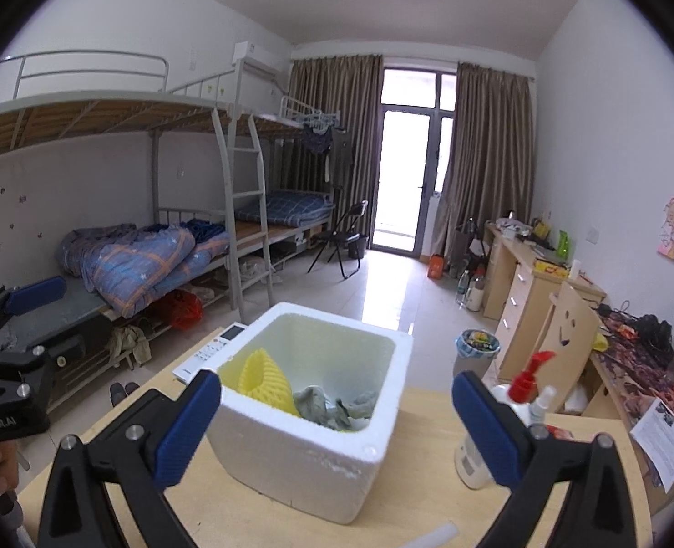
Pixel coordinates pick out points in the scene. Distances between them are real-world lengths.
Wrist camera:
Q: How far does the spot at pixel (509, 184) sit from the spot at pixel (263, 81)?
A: Roughly 3260 mm
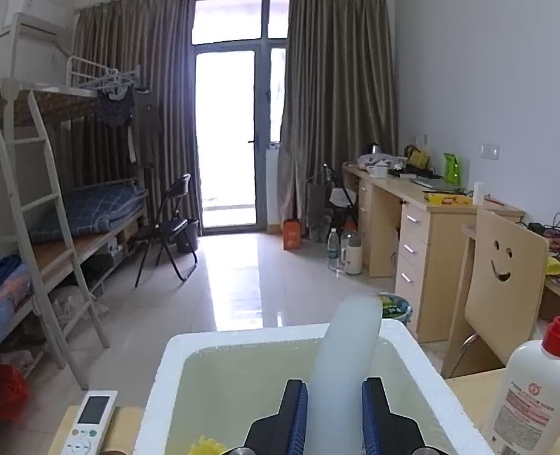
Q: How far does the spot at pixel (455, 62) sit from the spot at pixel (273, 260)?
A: Roughly 2066 mm
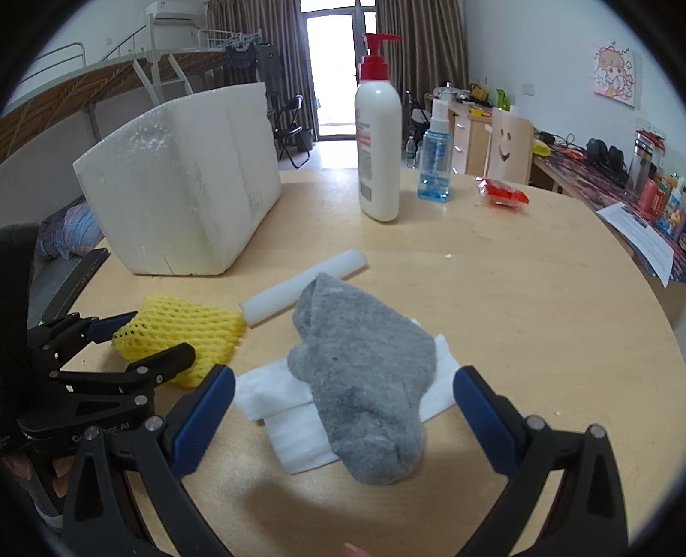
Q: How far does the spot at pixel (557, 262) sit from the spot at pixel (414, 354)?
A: Roughly 210 mm
